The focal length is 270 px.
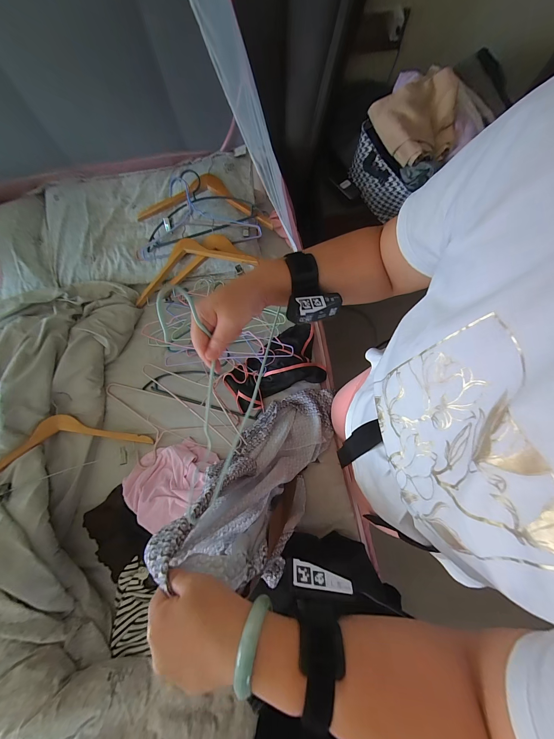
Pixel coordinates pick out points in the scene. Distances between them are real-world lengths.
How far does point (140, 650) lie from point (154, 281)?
3.283 ft

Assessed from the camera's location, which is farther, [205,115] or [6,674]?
[205,115]

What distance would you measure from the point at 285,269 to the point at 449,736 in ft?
1.397

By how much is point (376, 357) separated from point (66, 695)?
86.7cm

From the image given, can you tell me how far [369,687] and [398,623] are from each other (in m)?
0.065

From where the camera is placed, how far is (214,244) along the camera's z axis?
2.885 feet

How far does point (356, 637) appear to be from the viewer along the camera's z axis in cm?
24.0

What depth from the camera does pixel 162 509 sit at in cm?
68.3

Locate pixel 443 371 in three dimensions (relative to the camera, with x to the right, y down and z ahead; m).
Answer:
(0.139, 0.001, 0.228)

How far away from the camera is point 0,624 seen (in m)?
0.535

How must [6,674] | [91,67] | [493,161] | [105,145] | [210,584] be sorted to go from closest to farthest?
1. [493,161]
2. [210,584]
3. [6,674]
4. [91,67]
5. [105,145]

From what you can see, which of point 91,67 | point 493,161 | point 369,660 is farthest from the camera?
point 91,67

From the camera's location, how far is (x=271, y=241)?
37.15 inches

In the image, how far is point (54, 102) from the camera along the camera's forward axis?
821 mm

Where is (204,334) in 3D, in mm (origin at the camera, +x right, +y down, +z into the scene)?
(-87, -42, 328)

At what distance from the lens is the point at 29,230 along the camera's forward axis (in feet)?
3.006

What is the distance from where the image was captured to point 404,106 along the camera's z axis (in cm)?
78.9

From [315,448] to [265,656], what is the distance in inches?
20.58

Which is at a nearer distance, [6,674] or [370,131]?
[6,674]

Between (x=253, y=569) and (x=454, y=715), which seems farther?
(x=253, y=569)

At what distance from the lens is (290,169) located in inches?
40.17

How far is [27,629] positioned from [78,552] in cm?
16.8

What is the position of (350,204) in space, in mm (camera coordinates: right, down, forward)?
(264, -597, 984)
